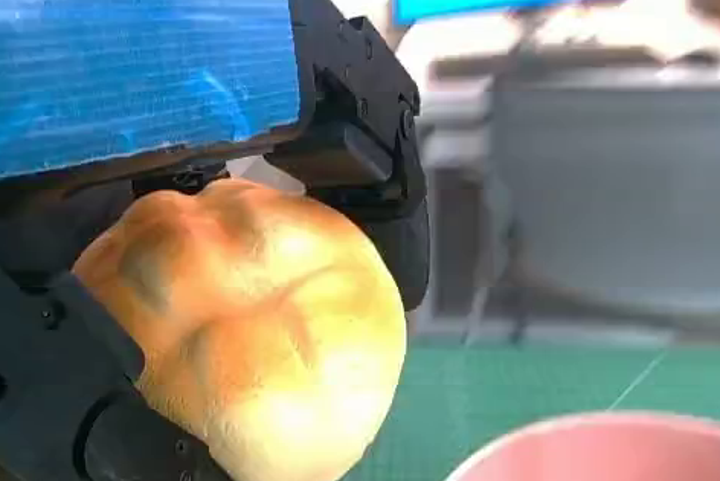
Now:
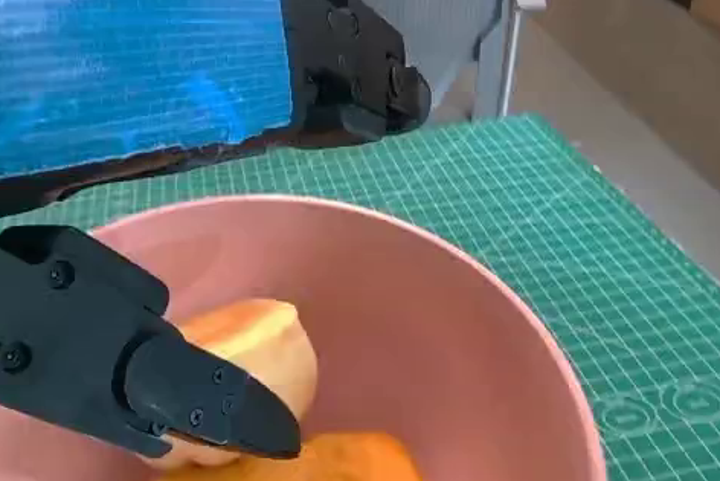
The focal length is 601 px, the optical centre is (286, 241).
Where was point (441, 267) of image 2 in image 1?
out of view
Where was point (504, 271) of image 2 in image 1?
out of view
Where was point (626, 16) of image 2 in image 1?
out of view
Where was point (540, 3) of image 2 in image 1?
out of view
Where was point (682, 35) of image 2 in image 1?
out of view
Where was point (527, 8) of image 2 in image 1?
out of view
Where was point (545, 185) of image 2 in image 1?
out of view
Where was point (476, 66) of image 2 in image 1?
out of view
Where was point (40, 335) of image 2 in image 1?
on the gripper
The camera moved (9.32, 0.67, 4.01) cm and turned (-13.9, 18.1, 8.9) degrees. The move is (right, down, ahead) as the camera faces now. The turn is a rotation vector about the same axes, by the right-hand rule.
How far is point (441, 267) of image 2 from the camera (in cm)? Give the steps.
Same point in image 1: out of view, so can't triangulate
Estimated depth: about 21.8 cm
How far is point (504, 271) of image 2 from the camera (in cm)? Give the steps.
Same point in image 1: out of view, so can't triangulate
Estimated depth: about 34.2 cm
